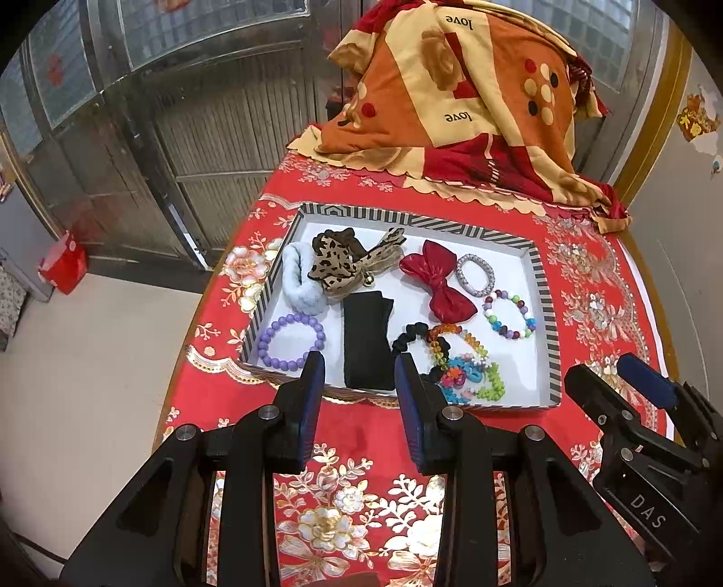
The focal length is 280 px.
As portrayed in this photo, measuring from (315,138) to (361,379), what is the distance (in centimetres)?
48.1

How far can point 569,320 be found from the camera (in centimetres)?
30.8

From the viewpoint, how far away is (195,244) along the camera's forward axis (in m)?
1.210

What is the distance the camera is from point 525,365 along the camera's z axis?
272mm

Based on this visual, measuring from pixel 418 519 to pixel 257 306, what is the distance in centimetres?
26.7

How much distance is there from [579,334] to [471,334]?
0.609 feet

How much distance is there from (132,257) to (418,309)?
1814 millimetres

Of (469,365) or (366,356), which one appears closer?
(366,356)

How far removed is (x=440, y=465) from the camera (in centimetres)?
6.6

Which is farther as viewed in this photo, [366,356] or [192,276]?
[192,276]

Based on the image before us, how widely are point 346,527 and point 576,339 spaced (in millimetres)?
360

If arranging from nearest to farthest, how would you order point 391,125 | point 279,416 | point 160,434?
point 279,416, point 160,434, point 391,125

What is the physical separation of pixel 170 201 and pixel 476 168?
115.6 centimetres

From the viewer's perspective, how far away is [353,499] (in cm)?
20.8

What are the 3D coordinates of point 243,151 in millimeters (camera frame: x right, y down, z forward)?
(-372, -469, 765)

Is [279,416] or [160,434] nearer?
[279,416]

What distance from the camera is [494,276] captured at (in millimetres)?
329

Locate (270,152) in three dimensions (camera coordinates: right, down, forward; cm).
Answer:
(-27.5, -45.0, 76.9)

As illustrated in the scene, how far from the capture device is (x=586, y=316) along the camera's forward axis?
1.016 feet

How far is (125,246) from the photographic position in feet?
4.080

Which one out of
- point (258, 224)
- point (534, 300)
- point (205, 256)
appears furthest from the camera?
point (205, 256)

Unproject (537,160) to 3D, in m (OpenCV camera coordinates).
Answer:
(0.354, -0.265, 0.420)

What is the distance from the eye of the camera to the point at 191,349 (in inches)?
10.53
